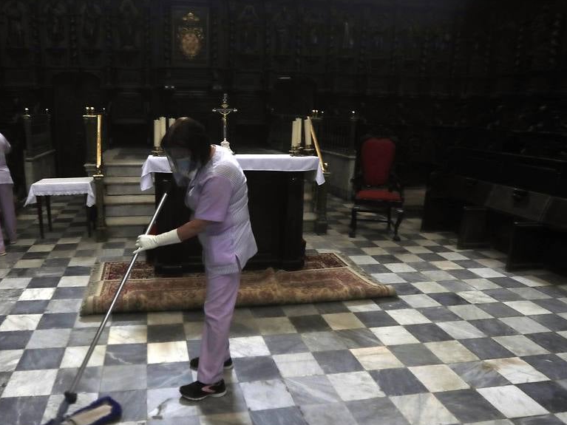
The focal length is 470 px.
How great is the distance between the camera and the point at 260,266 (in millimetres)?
5496

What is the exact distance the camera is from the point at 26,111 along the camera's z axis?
29.7 ft

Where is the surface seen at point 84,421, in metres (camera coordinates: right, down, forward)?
(-1.24, 1.31, 2.72)

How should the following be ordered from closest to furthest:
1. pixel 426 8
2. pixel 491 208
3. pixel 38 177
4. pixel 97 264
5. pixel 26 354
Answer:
pixel 26 354 < pixel 97 264 < pixel 491 208 < pixel 38 177 < pixel 426 8

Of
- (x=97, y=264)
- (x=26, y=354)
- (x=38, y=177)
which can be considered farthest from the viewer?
(x=38, y=177)

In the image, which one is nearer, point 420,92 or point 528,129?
point 528,129

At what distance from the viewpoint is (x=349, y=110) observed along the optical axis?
12091mm

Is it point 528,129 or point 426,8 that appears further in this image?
point 426,8

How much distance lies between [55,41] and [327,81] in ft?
21.5

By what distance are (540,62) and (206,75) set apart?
723 cm

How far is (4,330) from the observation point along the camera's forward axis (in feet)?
12.6

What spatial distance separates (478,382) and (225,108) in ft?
15.0

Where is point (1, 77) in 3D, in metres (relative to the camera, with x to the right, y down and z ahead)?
(-6.33, -3.02, 9.67)

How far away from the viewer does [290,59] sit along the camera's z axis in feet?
38.2

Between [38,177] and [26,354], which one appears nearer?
[26,354]

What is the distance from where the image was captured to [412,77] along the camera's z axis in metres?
12.5

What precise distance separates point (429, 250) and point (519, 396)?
11.7 ft

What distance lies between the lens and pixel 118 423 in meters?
2.81

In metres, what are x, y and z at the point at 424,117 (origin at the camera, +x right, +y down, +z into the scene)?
(3.50, -2.41, 12.59)

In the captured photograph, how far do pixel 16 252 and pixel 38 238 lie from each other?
2.30 feet

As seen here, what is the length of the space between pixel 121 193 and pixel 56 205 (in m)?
2.39

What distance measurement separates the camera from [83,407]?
2869mm

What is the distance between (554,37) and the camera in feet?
34.7
